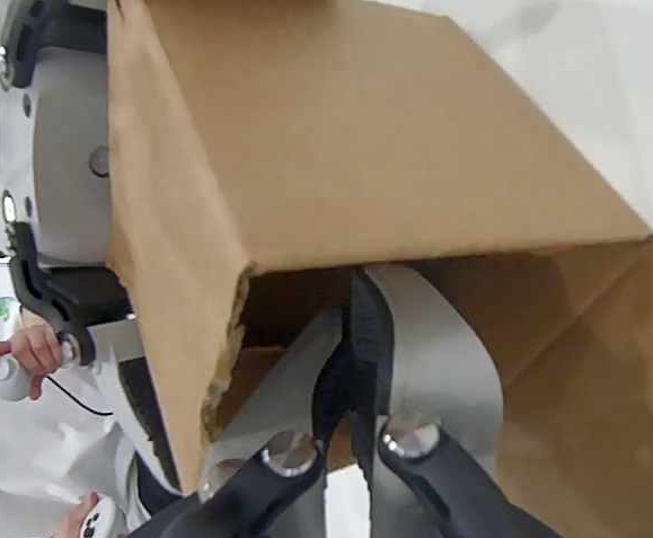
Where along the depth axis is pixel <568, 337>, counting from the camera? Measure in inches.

4.3 inches

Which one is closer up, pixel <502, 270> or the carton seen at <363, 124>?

the carton seen at <363, 124>

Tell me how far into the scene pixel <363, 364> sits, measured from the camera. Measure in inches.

4.1 inches

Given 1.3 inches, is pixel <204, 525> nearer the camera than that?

no

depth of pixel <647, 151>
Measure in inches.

3.6 inches

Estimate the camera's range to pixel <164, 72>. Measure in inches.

3.5 inches

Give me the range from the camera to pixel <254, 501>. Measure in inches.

3.0 inches

